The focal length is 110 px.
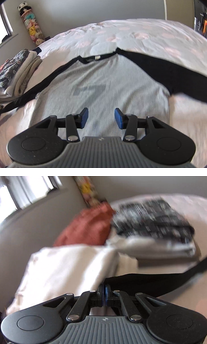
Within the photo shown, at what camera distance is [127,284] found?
161mm

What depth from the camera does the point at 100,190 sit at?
5.412 feet

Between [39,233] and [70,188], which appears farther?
[70,188]

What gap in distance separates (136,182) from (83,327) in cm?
188.4

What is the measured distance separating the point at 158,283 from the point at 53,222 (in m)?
1.431

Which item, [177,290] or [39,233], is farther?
[39,233]

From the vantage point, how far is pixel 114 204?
0.979 metres

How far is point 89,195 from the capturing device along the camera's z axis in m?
1.606

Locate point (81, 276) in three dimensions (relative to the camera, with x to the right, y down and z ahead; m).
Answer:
(-0.036, 0.028, 0.171)

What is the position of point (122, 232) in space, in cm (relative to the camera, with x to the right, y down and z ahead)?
(5.3, -7.7, 28.7)

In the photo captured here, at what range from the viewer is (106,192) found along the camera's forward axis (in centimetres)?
164.9

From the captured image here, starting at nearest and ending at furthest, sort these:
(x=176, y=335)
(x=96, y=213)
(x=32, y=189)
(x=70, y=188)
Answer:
(x=176, y=335), (x=96, y=213), (x=32, y=189), (x=70, y=188)

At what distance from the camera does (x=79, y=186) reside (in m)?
1.514

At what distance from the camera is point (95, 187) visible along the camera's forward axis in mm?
1631

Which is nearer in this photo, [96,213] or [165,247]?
[165,247]

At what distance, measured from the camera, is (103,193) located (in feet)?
5.500

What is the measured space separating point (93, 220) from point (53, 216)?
3.849 ft

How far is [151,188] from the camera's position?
1.287m

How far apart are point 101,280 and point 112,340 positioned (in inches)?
4.40

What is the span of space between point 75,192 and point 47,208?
0.683 meters

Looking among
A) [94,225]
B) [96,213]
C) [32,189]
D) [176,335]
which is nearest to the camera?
[176,335]

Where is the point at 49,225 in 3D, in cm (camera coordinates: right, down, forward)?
(-70.1, -45.7, 120.5)

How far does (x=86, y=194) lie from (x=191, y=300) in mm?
1944
